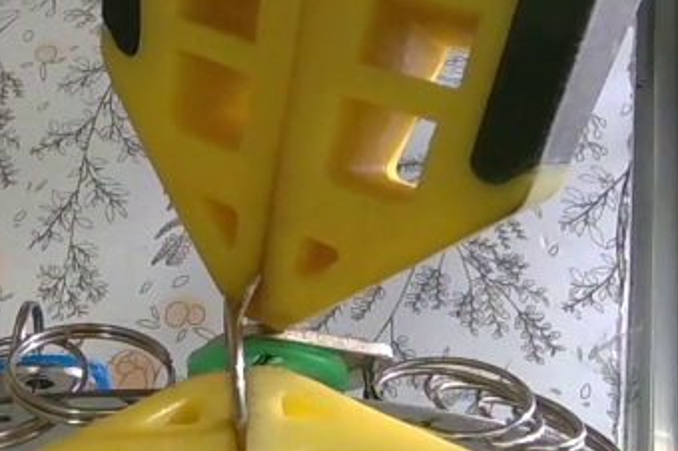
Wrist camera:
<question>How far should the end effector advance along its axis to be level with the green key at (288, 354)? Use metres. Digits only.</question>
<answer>0.008</answer>
